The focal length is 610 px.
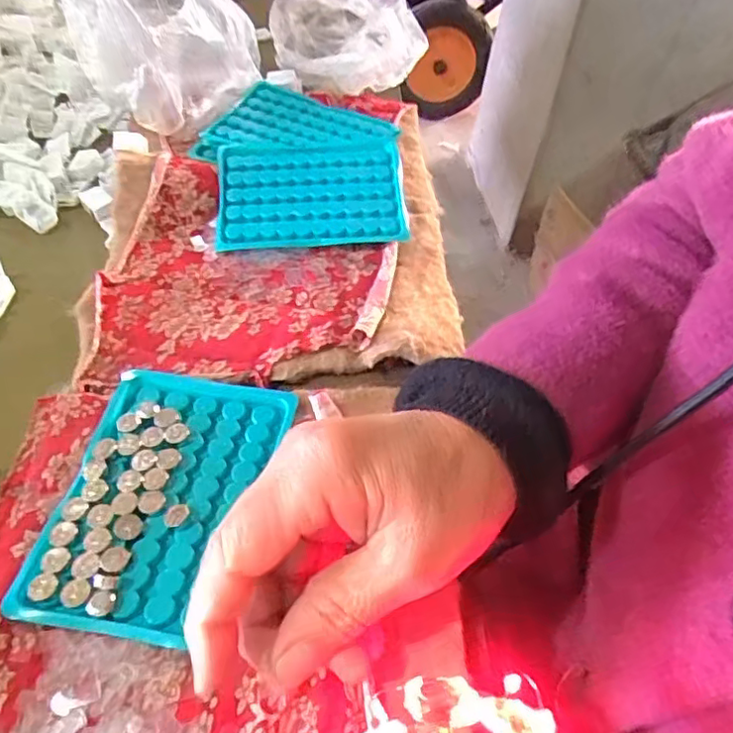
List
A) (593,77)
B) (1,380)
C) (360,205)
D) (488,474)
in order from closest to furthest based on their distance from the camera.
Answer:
(488,474) → (1,380) → (360,205) → (593,77)

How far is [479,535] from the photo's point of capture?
0.700ft

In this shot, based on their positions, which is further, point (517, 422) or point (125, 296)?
point (125, 296)

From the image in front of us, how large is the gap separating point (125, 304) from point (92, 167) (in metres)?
0.157

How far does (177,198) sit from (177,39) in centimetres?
10.5

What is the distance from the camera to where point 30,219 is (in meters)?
0.422

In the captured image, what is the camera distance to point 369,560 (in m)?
0.209

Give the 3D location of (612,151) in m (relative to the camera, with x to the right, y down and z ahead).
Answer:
(0.517, -0.453, 1.273)

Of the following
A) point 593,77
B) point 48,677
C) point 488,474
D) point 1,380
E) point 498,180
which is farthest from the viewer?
point 498,180

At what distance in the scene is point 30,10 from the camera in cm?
60.4

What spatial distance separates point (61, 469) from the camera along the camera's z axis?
0.968 feet

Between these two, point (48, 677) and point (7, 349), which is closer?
point (48, 677)

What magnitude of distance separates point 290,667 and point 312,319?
0.671 ft

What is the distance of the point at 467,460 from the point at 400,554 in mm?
39

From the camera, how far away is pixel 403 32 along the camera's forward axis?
54.3 centimetres

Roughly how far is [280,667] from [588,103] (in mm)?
1253

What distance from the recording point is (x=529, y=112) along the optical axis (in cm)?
142.2

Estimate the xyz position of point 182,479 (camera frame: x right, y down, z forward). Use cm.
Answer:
(-8.8, 5.5, 29.1)

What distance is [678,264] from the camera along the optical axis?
0.956ft

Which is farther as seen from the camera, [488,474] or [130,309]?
[130,309]

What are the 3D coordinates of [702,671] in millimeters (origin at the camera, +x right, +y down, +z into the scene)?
(121, 110, 218)

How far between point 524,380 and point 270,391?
5.57 inches

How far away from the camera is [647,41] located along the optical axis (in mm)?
1130
